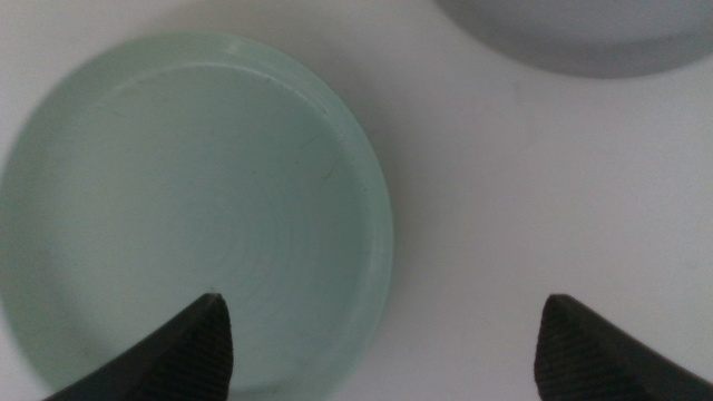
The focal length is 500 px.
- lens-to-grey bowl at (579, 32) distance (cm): 23.0
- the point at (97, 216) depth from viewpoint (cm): 25.1
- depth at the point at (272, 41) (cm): 24.6
